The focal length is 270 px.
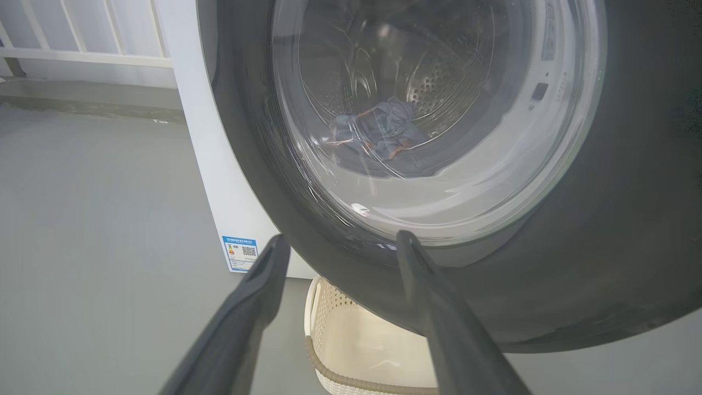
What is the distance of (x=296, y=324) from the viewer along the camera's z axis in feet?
1.705

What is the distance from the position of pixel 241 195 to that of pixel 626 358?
80.4 cm

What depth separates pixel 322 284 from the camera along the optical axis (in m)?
0.462

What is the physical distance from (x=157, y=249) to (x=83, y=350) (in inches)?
9.04

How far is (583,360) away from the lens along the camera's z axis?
49.6 centimetres

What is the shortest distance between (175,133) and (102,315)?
766 mm

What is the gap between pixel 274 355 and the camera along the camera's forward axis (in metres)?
0.469

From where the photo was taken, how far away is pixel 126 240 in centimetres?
62.5

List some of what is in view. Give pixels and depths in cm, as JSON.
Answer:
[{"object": "blue label sticker", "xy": [239, 252], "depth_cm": 53.1}]

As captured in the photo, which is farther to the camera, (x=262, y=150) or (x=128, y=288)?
(x=128, y=288)

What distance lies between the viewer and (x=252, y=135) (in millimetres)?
348

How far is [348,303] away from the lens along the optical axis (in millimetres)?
549

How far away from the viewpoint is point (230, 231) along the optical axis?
19.53 inches

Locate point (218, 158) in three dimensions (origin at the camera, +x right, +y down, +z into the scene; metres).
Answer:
(-0.199, -0.050, 0.402)

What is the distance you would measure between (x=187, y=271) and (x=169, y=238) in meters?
0.121

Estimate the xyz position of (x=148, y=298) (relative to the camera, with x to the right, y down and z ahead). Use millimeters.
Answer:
(-399, 213, 520)

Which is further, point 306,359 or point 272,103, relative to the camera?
point 306,359
